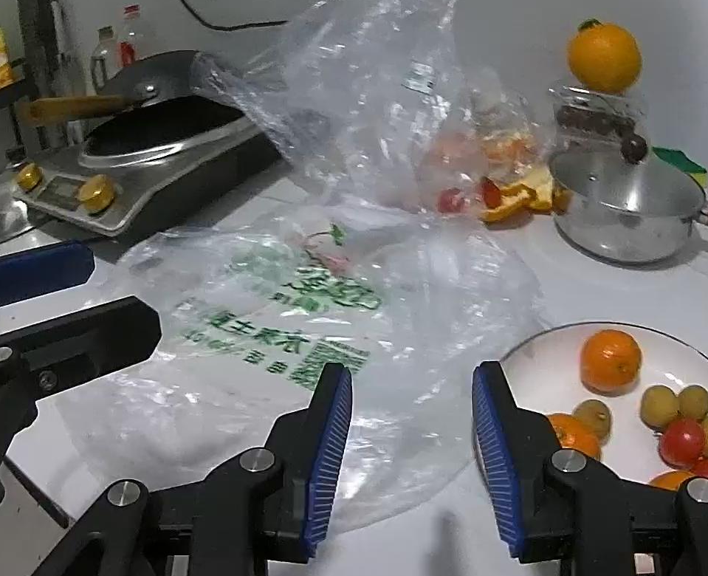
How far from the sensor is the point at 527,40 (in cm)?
55.8

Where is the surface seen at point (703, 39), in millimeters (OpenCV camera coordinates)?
(491, -353, 433)

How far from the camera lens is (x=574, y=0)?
493 millimetres

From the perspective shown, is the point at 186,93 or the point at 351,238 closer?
the point at 351,238

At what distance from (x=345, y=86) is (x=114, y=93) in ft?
1.276

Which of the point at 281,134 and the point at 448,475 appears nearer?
the point at 448,475

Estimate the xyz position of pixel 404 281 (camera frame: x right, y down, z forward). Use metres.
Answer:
(0.038, -0.005, 0.348)

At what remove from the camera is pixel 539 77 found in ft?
1.913

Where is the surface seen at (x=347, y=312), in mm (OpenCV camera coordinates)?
(-5, 19, 365)

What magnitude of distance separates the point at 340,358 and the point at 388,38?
30.4cm

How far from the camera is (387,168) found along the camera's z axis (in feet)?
1.405

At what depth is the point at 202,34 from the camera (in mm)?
760

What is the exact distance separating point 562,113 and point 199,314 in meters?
0.493

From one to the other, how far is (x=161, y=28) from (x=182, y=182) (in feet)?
1.926

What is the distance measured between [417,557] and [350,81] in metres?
0.405

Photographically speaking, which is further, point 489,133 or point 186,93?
point 186,93

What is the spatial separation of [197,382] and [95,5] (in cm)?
102.9

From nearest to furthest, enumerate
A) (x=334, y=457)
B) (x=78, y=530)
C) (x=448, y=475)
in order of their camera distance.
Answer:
(x=78, y=530) < (x=334, y=457) < (x=448, y=475)

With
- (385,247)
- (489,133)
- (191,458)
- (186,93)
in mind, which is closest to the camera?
(191,458)

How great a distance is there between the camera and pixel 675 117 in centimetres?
51.9

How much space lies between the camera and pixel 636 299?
1.100 ft

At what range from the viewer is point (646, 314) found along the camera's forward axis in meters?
0.319

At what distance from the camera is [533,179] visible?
18.83 inches
